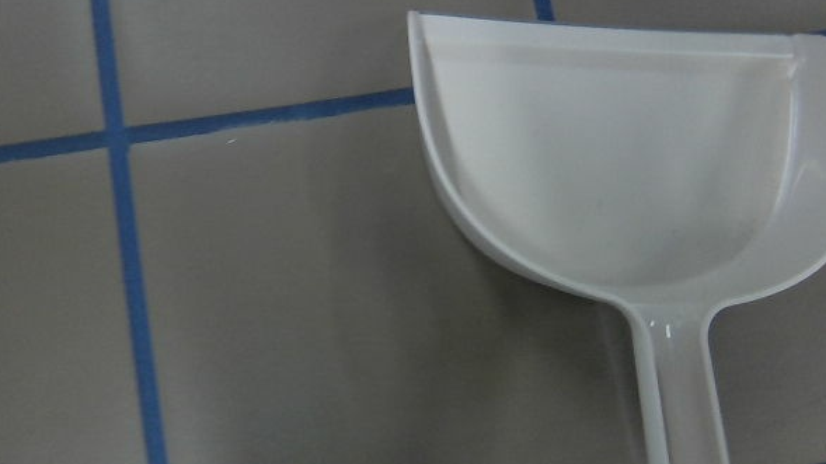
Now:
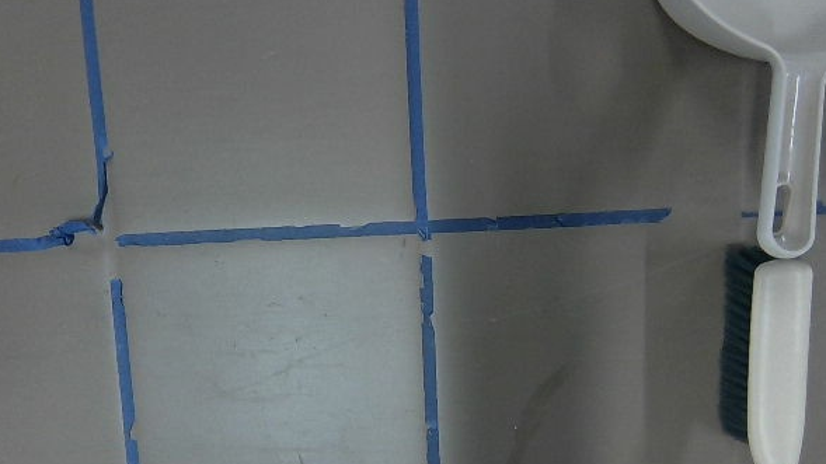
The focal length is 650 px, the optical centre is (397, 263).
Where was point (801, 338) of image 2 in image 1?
out of view
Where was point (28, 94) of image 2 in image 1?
out of view
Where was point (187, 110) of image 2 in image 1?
out of view
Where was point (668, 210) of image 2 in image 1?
out of view
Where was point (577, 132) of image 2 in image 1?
[388, 425]
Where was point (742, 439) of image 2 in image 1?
out of view
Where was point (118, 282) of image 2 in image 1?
out of view
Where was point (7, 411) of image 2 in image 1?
out of view
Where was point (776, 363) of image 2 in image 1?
out of view
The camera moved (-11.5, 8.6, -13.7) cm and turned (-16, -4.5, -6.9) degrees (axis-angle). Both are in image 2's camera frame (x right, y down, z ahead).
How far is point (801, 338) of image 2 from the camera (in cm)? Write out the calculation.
Same point in image 1: out of view, so can't triangulate
Depth by eye ≈ 43.8 cm
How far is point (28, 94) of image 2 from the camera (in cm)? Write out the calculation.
Same point in image 1: out of view, so can't triangulate
Depth by eye ≈ 49.1 cm
